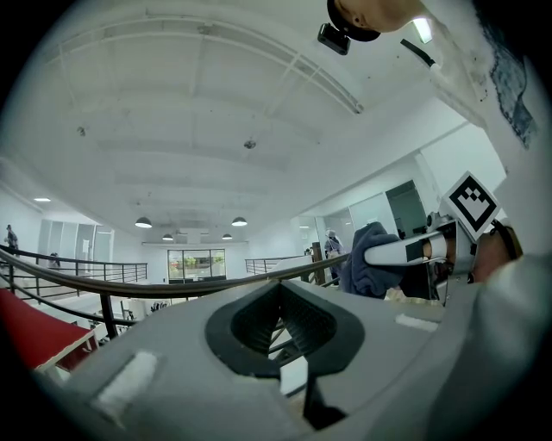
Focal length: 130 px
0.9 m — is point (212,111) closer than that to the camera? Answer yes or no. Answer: No.
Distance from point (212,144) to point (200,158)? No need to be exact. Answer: 0.6 m.
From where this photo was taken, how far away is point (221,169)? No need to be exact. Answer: 3.5 m.
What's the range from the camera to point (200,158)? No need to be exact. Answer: 3.0 m.
